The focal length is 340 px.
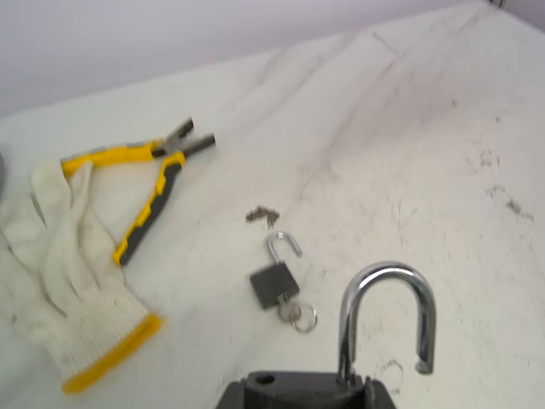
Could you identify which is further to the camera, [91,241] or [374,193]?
[374,193]

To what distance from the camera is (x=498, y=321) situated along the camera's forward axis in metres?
0.257

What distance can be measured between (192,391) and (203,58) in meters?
0.431

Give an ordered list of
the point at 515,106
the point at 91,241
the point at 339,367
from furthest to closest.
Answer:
the point at 515,106
the point at 91,241
the point at 339,367

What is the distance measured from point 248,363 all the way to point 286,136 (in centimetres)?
24.0

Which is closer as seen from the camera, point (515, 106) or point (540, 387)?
point (540, 387)

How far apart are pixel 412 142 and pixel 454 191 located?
3.07 inches

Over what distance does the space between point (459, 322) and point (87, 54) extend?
0.513 metres

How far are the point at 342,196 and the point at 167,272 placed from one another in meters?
0.175

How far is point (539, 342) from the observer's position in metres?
0.245

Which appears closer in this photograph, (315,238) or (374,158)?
(315,238)

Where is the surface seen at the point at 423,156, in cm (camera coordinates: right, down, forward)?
(17.2, -5.1, 37.6)

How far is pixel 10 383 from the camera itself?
25.7 centimetres

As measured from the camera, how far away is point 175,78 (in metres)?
0.486

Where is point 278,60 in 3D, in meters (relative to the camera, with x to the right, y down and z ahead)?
(0.010, -0.197, 0.510)

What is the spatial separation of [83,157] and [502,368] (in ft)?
1.352

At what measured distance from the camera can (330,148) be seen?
0.391m

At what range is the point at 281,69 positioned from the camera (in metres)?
0.495

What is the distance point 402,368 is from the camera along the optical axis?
24.2 cm

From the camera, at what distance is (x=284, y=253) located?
308 millimetres

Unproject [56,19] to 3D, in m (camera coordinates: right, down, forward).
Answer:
(-0.251, -0.204, 0.436)

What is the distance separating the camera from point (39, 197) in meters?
0.348

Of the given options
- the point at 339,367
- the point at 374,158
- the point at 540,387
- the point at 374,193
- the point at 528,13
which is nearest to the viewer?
the point at 339,367
